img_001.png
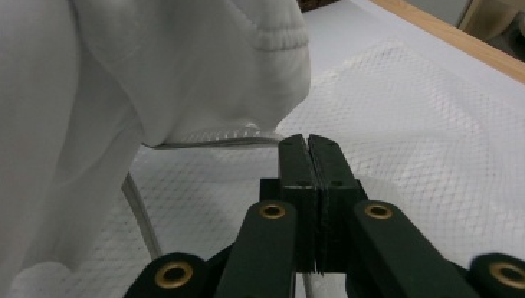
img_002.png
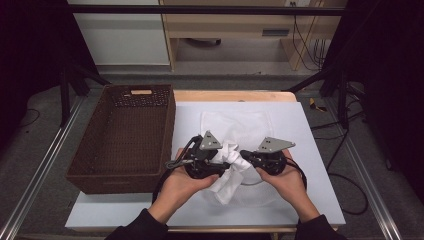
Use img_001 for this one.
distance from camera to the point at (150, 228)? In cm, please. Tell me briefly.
19.8 cm.
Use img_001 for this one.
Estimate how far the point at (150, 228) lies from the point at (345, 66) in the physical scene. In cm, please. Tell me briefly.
Just about 23.4 cm.
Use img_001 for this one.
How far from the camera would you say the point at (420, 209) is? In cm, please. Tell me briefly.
Estimated at 20.9 cm.
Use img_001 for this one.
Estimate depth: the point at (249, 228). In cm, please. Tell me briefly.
6.6 cm, roughly.
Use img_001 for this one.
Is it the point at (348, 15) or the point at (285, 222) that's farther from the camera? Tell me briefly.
The point at (348, 15) is the farther one.
